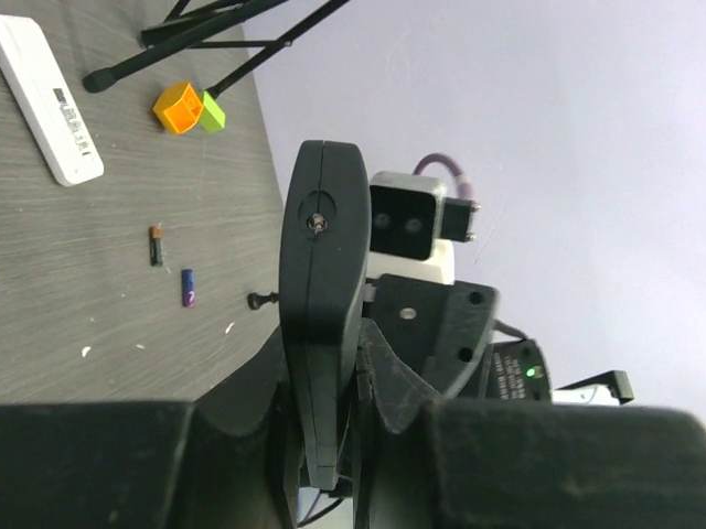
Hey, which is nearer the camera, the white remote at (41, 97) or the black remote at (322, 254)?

The black remote, by the look of it.

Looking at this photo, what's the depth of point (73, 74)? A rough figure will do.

It's roughly 42 cm from the lens.

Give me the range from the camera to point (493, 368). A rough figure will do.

About 30 cm from the camera.

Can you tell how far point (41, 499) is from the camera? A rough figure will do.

The depth is 3 cm.

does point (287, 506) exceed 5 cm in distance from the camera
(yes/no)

Yes

